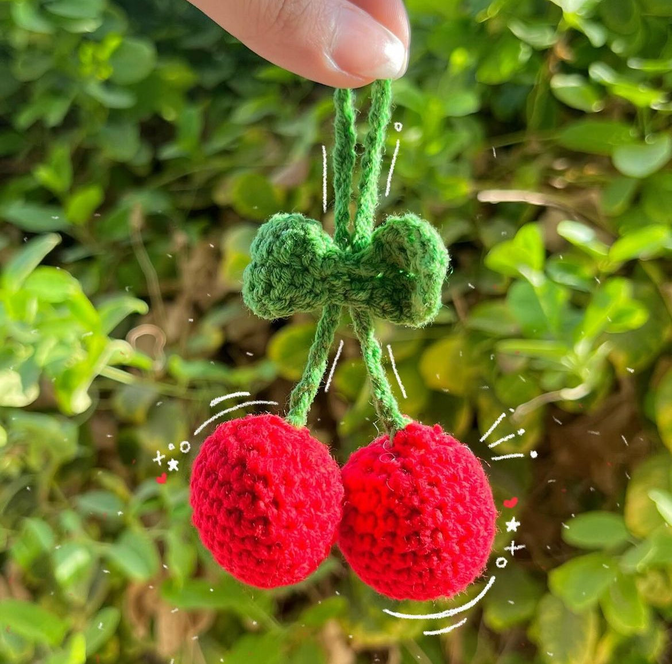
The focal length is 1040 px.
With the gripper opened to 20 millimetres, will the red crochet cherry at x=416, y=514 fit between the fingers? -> no
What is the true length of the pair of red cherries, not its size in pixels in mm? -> 64 millimetres
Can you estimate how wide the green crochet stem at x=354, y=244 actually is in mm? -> 6 millimetres
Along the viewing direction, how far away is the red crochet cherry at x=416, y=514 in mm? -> 218 millimetres
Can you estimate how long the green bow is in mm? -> 41 millimetres
